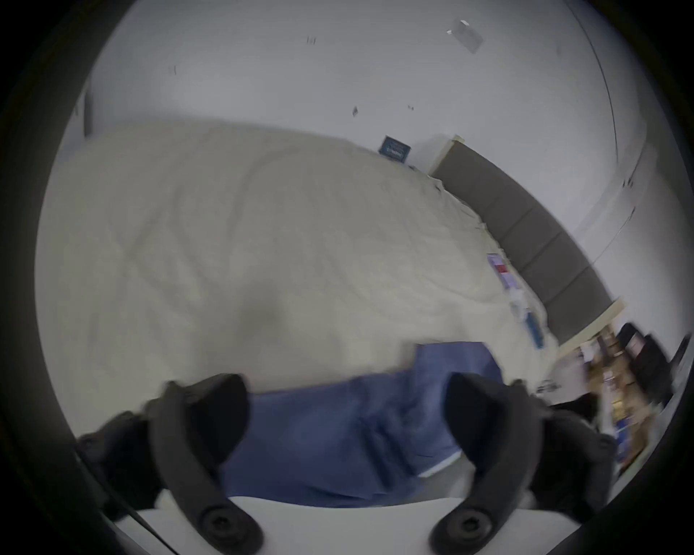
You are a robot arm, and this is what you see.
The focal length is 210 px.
Operator: I'd like the distance from the camera to the point at [228, 125].
Robot: 59 cm
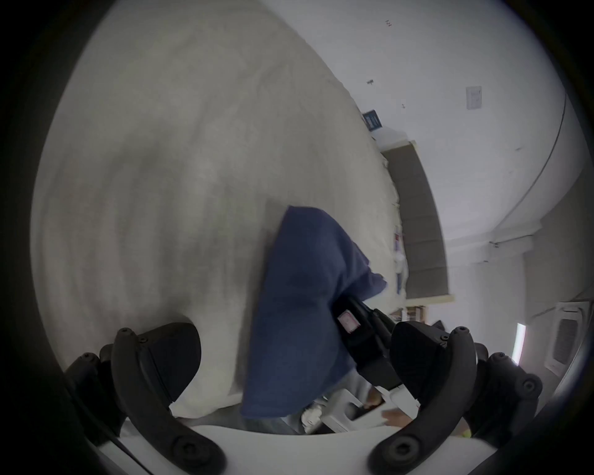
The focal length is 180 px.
Operator: I'd like the distance from the camera to the point at [283, 129].
Robot: 17 cm
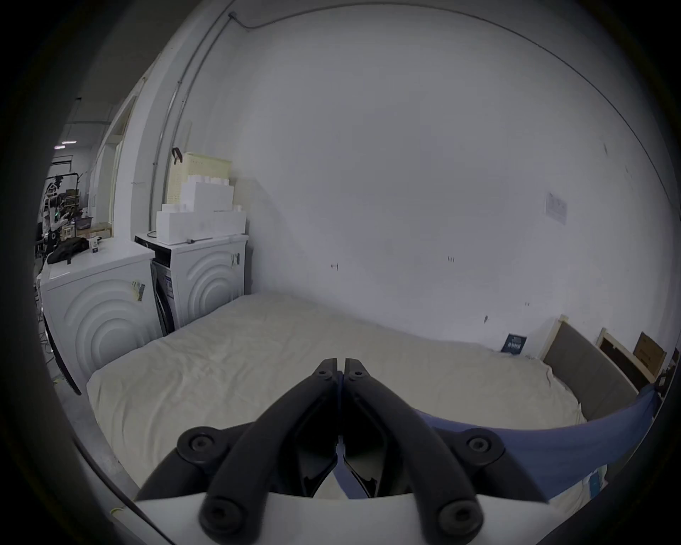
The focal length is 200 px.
Operator: I'd like the distance from the camera to the point at [453, 223].
Robot: 95 cm
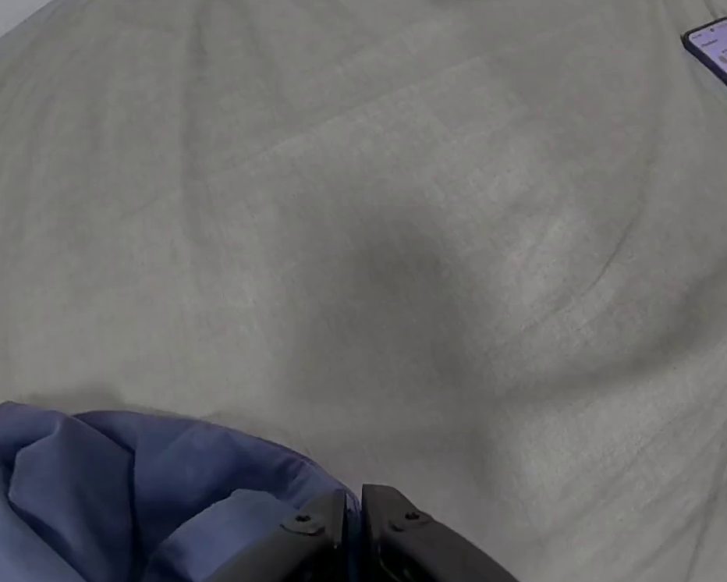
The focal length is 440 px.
Operator: I'd like the distance from the camera to the point at [113, 136].
Robot: 30 cm
